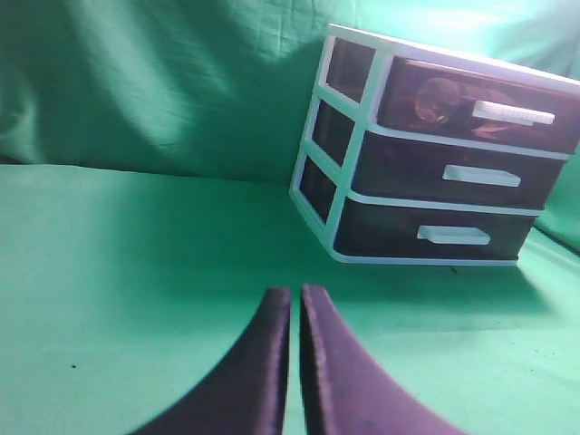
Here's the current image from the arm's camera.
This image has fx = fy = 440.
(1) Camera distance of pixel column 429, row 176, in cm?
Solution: approx. 60.4 centimetres
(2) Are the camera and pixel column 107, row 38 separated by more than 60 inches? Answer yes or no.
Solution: no
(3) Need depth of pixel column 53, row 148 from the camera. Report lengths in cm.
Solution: approx. 68.1 centimetres
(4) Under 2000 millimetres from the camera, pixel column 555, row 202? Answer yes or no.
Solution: yes
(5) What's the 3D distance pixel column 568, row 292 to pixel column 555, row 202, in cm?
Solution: approx. 28.0 centimetres
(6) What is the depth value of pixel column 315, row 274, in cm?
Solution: approx. 58.2 centimetres
